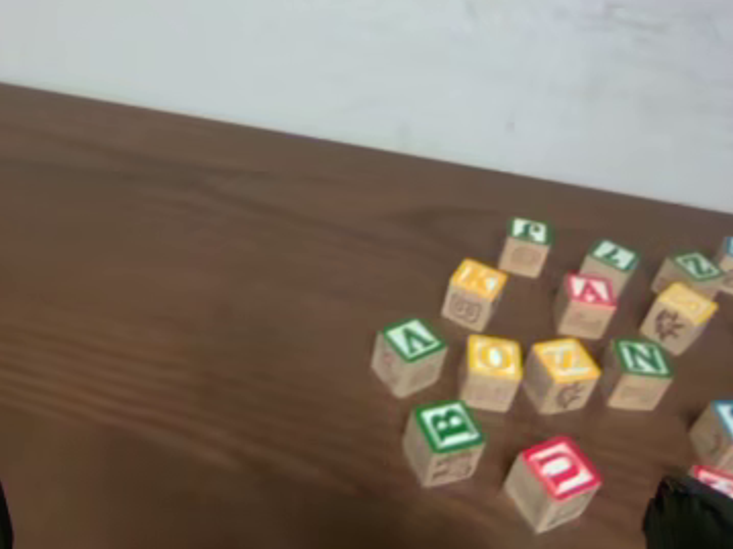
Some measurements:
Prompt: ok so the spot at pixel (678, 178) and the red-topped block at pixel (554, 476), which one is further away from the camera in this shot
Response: spot at pixel (678, 178)

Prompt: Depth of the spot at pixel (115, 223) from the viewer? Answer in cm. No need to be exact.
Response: 48

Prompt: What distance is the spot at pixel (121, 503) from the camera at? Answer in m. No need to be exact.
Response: 0.31

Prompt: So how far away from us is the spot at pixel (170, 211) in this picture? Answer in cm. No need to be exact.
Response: 50

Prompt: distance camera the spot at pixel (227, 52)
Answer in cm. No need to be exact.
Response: 58

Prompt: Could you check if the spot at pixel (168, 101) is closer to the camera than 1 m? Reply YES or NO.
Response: YES

